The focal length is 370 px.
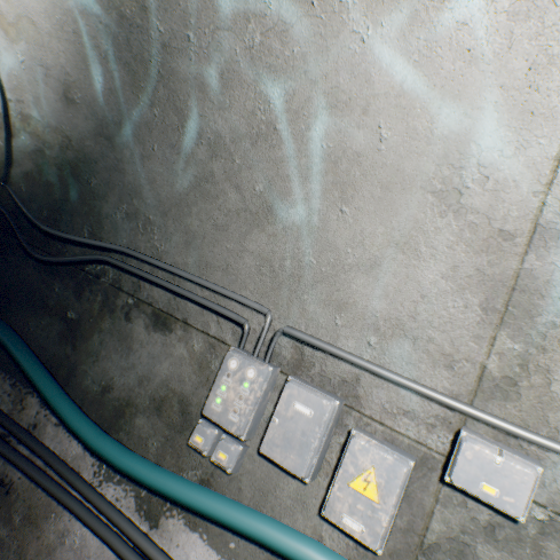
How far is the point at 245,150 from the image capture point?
2.00m

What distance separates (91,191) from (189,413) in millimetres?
1738

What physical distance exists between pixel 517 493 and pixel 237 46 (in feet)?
7.32

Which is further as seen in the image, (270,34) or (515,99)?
(270,34)

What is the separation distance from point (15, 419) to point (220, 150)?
92.4 inches

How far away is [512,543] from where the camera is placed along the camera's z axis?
4.57ft

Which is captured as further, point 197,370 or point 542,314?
point 197,370

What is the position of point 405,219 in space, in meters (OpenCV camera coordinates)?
(0.57, -0.27, 1.59)

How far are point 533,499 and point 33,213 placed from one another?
3.58m

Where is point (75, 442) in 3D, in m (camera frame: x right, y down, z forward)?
(-1.31, 1.05, 2.49)

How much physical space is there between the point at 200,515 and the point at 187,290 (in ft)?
4.09

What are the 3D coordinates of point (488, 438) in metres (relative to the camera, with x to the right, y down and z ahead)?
(0.88, 0.66, 1.47)

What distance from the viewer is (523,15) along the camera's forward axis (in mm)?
1075

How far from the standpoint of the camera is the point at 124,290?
2662 mm

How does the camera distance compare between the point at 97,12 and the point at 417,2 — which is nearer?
the point at 417,2

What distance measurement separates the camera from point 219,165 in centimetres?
213

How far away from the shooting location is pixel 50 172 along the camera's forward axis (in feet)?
9.44

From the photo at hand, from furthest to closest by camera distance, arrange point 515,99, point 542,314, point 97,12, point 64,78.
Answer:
point 64,78 > point 97,12 > point 542,314 > point 515,99

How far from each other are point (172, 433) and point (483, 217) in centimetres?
204

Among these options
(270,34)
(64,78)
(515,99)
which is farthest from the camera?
(64,78)

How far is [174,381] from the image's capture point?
2.33m

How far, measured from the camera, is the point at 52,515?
2370mm

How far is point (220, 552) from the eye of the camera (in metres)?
1.91
